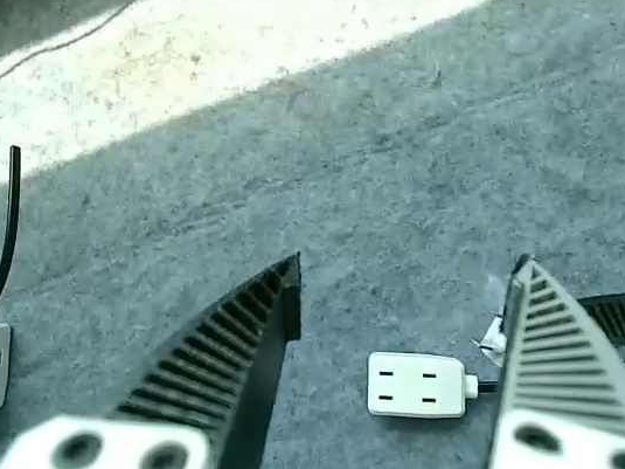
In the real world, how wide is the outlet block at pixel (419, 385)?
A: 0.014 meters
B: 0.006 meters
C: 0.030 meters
C
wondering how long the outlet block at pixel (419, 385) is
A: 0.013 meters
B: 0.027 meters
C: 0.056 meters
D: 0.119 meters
C
